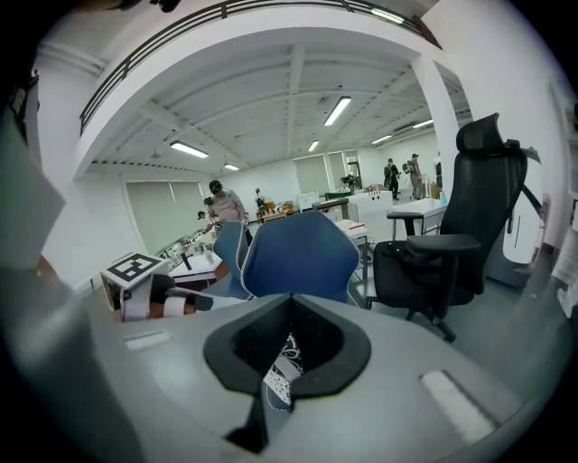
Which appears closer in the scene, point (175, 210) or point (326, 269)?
point (326, 269)

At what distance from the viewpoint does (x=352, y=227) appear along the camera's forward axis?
3.818 feet

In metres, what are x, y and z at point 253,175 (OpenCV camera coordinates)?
(-1.651, -2.235, 5.427)

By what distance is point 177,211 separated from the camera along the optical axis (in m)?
3.61

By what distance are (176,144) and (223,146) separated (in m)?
1.75

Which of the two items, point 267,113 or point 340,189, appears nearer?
point 267,113

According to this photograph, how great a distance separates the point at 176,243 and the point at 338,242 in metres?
4.67

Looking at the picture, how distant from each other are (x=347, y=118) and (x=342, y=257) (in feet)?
14.01

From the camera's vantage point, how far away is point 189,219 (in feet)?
13.60

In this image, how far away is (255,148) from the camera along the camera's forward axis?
4158 millimetres

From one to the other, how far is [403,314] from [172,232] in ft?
16.67

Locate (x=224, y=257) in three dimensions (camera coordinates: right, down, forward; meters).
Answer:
(-0.474, 0.198, 0.883)

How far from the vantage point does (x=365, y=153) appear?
199.39 inches

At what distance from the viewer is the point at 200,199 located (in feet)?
16.01

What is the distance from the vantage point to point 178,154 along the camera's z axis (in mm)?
2645

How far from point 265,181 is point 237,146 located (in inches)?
78.56

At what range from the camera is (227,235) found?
82.1cm

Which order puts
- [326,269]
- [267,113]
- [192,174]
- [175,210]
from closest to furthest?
[326,269], [267,113], [175,210], [192,174]

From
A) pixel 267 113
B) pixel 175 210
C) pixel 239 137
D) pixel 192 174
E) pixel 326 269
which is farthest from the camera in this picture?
pixel 192 174

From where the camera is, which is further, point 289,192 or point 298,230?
point 289,192

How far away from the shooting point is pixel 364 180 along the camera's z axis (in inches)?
210.92

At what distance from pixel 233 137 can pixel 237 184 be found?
2689 mm

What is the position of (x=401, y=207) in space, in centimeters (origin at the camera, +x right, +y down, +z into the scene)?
(128.5, -25.1, 135.1)
